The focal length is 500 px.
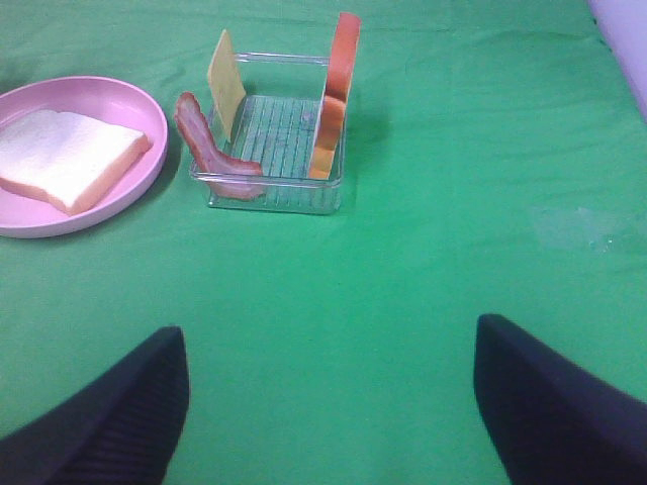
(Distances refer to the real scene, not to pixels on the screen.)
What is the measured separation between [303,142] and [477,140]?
0.18 m

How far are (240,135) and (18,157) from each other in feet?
0.67

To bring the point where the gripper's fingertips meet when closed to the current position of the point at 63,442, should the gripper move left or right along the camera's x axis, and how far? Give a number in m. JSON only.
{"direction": "left", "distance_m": 0.038}

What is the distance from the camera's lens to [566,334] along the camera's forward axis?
0.39 m

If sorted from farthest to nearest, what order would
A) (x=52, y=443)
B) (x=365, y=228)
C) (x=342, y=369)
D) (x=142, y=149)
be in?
(x=142, y=149), (x=365, y=228), (x=342, y=369), (x=52, y=443)

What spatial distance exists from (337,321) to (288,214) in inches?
4.63

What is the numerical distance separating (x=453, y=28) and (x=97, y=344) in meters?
0.57

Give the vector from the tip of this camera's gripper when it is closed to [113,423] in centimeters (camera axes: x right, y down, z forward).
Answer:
(-3.7, 0.4, -3.0)

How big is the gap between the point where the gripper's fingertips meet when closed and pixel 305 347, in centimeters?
26.7

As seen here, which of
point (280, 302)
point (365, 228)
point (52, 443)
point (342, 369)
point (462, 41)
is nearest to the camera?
point (52, 443)

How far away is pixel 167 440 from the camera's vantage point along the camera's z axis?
0.384 ft

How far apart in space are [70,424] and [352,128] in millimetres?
488

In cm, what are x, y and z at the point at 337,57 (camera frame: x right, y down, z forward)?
(1.1, -13.4, 40.6)

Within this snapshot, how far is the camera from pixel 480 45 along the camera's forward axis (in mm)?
649

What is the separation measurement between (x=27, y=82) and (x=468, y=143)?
49.6 centimetres

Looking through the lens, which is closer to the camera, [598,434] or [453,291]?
[598,434]

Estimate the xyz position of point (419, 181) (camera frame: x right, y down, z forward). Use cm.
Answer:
(9.3, -4.2, 49.3)

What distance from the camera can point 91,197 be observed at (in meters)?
0.46

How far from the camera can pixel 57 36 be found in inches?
25.21

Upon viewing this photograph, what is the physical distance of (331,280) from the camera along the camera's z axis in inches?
16.49

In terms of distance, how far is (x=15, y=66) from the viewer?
599 mm

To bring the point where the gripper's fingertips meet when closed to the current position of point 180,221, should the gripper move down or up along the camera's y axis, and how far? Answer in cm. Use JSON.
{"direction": "up", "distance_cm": 3.4}

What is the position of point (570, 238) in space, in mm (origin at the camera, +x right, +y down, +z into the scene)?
(218, 13, 451)

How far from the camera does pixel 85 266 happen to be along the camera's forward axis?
1.386ft

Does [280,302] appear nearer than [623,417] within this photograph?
No

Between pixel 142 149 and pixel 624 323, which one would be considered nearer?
pixel 624 323

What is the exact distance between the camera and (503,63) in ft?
2.05
